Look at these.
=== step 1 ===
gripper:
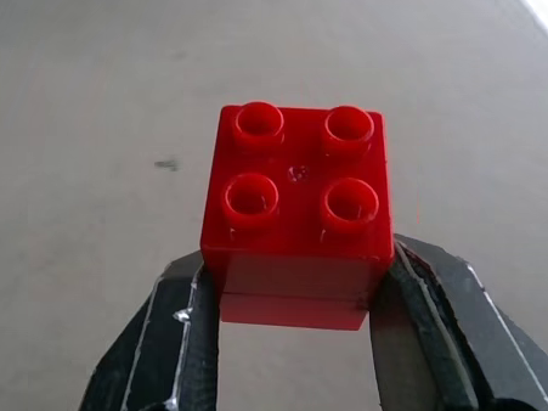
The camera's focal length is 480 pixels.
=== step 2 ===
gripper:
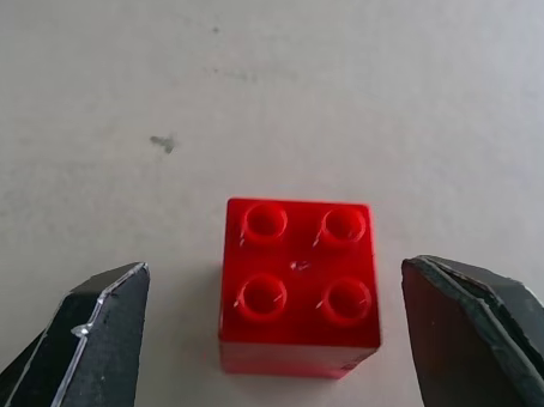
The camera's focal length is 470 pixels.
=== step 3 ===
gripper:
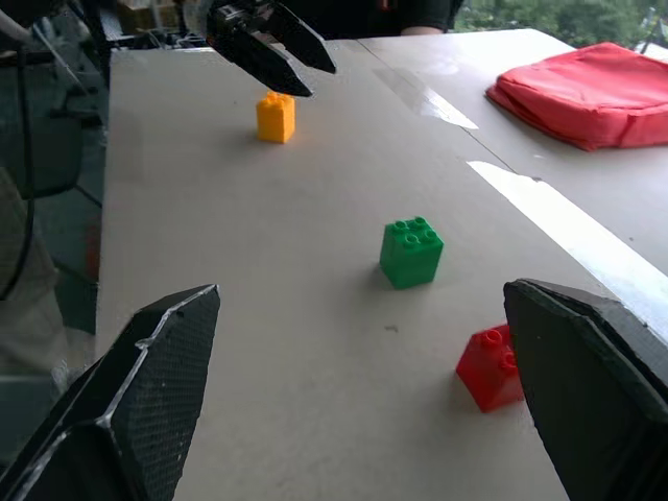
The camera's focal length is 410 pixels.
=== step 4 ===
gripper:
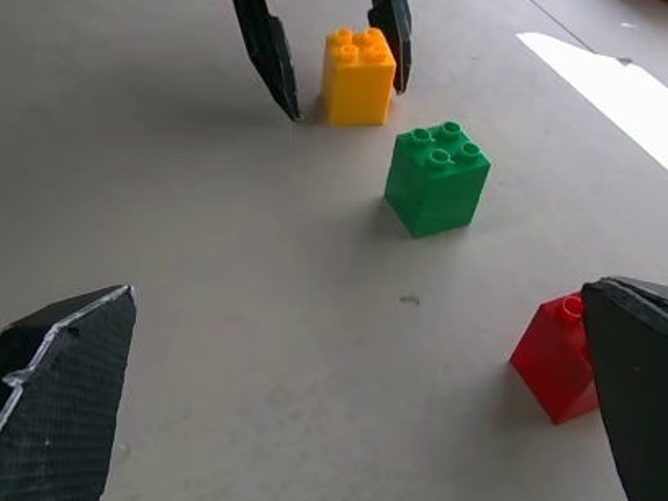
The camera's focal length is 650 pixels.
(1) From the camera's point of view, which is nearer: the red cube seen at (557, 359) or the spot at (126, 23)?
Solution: the red cube seen at (557, 359)
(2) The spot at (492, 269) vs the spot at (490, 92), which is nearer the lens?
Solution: the spot at (492, 269)
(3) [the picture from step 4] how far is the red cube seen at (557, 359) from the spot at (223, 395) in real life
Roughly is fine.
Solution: 116 millimeters
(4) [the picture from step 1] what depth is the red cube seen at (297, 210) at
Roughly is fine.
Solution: 81 millimeters
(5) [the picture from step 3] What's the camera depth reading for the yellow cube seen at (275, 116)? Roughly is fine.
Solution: 421 millimeters
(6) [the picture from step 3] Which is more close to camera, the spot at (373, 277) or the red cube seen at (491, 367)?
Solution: the red cube seen at (491, 367)
